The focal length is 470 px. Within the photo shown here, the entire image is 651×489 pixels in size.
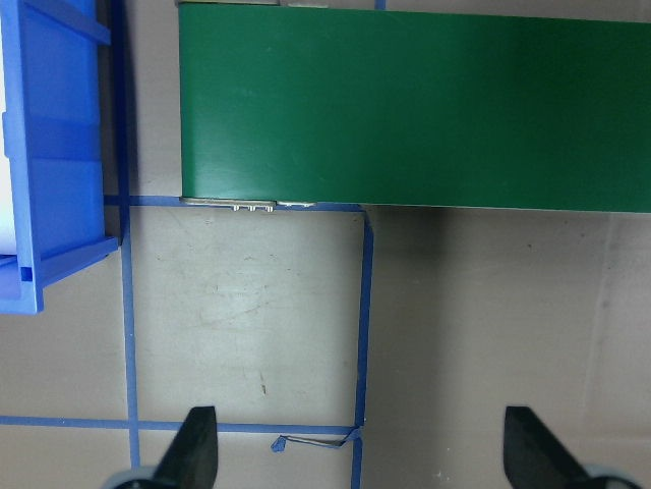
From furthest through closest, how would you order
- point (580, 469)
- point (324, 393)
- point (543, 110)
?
point (324, 393), point (543, 110), point (580, 469)

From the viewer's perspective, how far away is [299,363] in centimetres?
49.0

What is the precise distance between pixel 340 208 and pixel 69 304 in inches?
11.43

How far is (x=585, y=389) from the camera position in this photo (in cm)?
49.8

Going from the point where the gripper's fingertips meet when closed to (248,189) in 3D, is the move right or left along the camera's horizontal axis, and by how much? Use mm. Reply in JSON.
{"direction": "left", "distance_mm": 78}

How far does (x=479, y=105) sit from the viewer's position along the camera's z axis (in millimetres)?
380

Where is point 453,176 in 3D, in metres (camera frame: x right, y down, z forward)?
(0.103, -0.057, 0.388)

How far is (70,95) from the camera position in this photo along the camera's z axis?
0.387 m

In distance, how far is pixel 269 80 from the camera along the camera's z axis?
1.231 ft

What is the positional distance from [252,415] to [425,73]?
0.374m

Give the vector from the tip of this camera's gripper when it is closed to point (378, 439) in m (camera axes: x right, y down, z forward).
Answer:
(0.042, 0.149, 0.345)

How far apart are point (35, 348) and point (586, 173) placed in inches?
21.65

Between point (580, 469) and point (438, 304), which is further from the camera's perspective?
point (438, 304)

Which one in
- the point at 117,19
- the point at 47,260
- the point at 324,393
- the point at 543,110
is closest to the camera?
the point at 47,260

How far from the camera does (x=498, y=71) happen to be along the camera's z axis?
14.79 inches

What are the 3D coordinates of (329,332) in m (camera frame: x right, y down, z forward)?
(0.001, 0.088, 0.484)

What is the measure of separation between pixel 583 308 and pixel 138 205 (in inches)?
18.02

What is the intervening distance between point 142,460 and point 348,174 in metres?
0.382

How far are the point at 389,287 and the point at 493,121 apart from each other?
186 millimetres

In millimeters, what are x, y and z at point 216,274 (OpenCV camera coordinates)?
(-112, 28, 473)

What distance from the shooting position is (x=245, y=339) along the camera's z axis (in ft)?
1.592

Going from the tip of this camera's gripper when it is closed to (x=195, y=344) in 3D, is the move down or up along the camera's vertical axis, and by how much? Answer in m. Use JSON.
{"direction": "down", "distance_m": 0.044}

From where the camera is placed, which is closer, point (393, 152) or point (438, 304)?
point (393, 152)

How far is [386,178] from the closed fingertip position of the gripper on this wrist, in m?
0.257

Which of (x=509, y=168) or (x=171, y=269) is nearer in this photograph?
(x=509, y=168)

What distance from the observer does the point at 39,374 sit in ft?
1.611

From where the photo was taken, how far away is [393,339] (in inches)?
19.13
